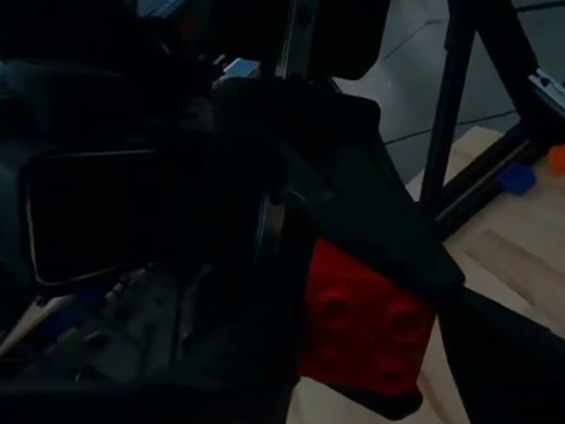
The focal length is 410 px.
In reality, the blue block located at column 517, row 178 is 43 mm wide.
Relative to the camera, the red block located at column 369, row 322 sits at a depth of 97 mm.
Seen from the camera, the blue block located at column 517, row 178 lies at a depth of 534 mm.
